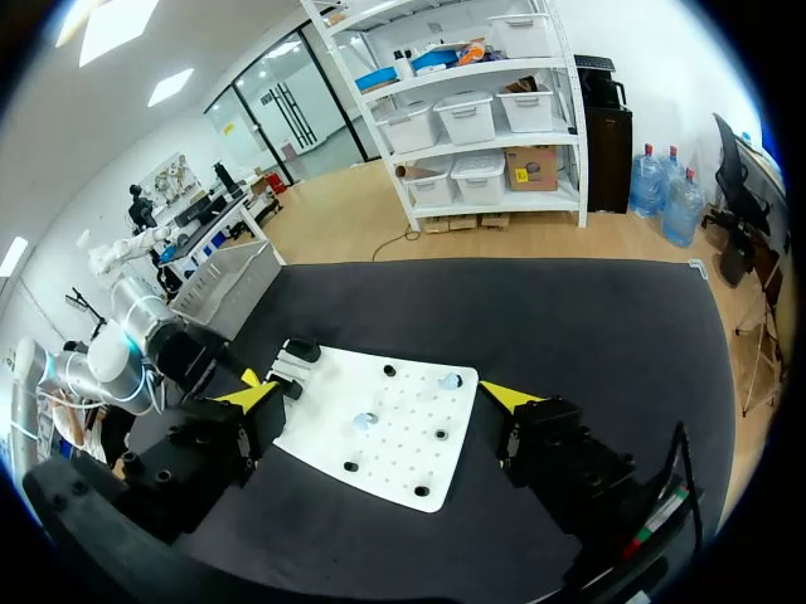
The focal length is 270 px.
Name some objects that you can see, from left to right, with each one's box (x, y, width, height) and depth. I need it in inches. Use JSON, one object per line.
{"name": "gray plastic crate", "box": [170, 242, 111, 99], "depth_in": 26.0}
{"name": "white perforated board", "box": [273, 346, 206, 166], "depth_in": 10.0}
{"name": "blue tray", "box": [355, 67, 43, 24], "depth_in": 43.3}
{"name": "white storage bin", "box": [378, 101, 62, 53], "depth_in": 48.6}
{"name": "white metal shelf", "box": [390, 117, 188, 47], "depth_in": 37.8}
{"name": "white storage bin", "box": [407, 156, 50, 52], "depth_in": 60.6}
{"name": "white metal shelf", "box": [413, 176, 166, 43], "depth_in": 49.5}
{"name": "cardboard box", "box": [423, 216, 27, 18], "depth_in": 69.0}
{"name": "white storage bin", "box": [433, 92, 62, 53], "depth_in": 41.3}
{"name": "cardboard box", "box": [450, 215, 27, 15], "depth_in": 66.5}
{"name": "white storage bin", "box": [451, 150, 54, 55], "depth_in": 52.2}
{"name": "cardboard box", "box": [481, 213, 29, 15], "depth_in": 60.9}
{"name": "white storage bin", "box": [496, 86, 58, 46], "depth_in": 37.7}
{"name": "cardboard box", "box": [505, 146, 53, 45], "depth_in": 49.7}

